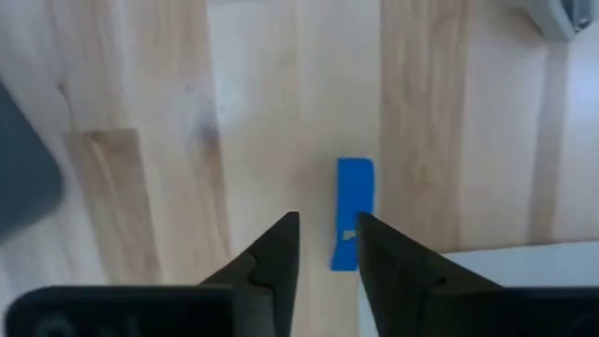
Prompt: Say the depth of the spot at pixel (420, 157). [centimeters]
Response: Approximately 17.1 centimeters.

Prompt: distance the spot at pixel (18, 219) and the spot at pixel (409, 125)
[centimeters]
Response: About 22.4 centimeters.

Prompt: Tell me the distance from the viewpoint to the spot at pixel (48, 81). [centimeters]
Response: Approximately 15.4 centimeters.

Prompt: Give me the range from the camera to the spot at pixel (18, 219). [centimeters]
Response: Around 16.7 centimeters.

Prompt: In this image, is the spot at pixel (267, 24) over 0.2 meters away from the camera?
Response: no

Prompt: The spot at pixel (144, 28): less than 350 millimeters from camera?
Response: yes

